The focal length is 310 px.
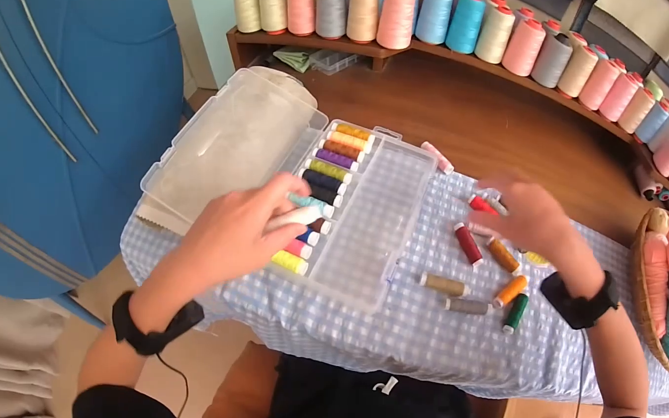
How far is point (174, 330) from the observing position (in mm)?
250

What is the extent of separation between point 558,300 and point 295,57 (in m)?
0.60

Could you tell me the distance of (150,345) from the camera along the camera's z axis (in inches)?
9.39

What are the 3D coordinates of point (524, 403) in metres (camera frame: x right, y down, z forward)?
(0.369, 0.373, 0.418)

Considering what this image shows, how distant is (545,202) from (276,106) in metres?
0.36

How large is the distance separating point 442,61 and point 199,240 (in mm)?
658

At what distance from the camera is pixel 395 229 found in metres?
0.39

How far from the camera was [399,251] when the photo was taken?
329mm

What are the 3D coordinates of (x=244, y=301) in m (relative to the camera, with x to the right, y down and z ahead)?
(-0.112, 0.111, 0.348)

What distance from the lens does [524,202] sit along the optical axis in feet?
0.81

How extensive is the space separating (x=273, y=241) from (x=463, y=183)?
305 millimetres

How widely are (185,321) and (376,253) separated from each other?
0.765 ft

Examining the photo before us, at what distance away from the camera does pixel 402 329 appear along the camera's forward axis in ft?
1.06

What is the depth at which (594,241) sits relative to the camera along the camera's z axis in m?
0.37

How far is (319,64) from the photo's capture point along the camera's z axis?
1.873 ft

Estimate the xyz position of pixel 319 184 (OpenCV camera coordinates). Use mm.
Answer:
(-18, -30, 366)

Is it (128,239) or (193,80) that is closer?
(128,239)

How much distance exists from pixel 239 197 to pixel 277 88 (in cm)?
26.3

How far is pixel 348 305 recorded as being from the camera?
34.0cm
